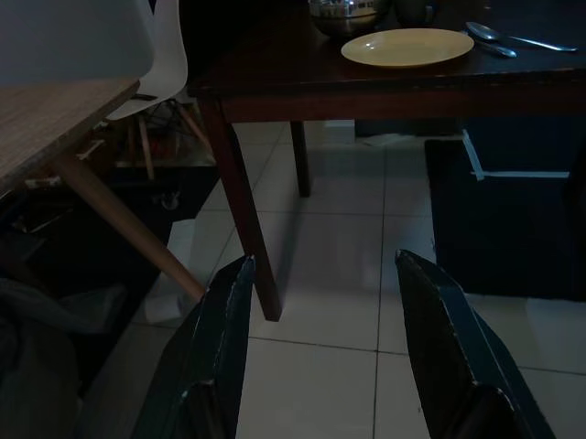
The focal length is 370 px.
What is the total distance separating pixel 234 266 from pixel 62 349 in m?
0.923

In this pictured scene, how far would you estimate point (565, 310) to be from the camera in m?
0.943

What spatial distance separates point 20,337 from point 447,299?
0.800m

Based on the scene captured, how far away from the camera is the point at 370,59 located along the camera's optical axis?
0.610 m

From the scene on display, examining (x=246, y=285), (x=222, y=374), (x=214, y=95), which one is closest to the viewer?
(x=222, y=374)

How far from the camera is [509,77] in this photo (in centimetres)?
50.9

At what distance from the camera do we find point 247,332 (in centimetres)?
9.9

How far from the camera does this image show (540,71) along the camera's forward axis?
0.496 meters

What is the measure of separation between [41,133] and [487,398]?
0.622 meters

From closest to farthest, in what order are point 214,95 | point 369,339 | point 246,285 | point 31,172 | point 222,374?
point 222,374
point 246,285
point 31,172
point 214,95
point 369,339

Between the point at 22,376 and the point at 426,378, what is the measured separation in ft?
2.496

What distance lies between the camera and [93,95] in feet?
2.036

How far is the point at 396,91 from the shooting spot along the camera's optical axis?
55.3cm

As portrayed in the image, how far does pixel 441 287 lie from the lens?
0.282 ft

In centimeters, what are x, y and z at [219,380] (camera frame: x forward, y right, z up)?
(6.9, -1.4, -3.0)

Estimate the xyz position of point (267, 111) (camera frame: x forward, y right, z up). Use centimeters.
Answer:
(62.6, -4.9, 17.7)

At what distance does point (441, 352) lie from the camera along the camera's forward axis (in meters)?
0.078

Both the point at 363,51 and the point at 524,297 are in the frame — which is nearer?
the point at 363,51

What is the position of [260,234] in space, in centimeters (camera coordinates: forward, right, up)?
(86.4, -8.5, -4.0)

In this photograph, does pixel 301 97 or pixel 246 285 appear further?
pixel 301 97

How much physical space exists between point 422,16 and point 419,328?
0.731 m

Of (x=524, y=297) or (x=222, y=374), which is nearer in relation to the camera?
(x=222, y=374)

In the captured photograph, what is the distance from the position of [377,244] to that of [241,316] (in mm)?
1152
